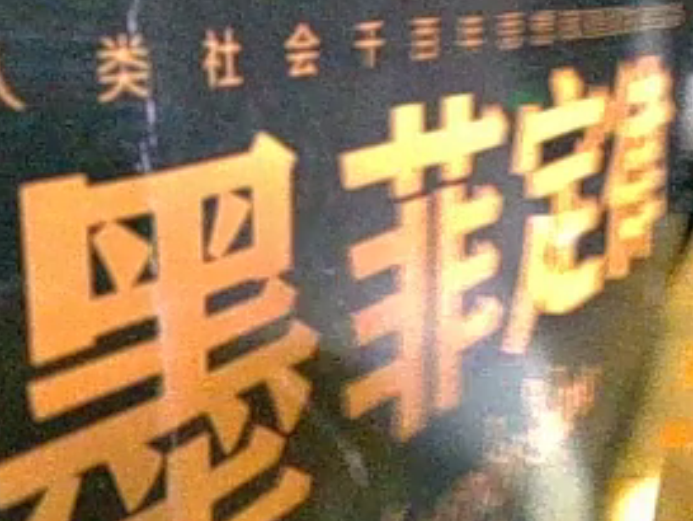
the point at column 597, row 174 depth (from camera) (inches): 5
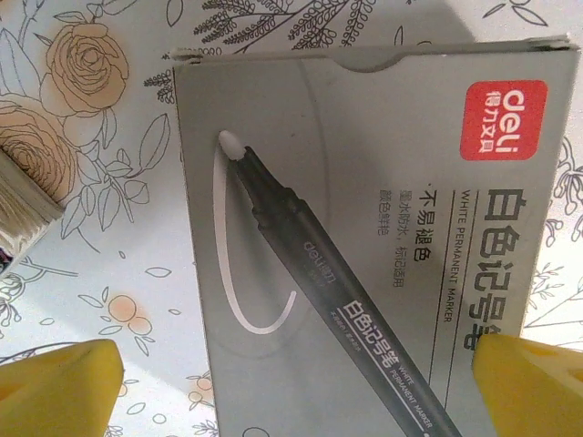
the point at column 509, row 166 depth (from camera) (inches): 3
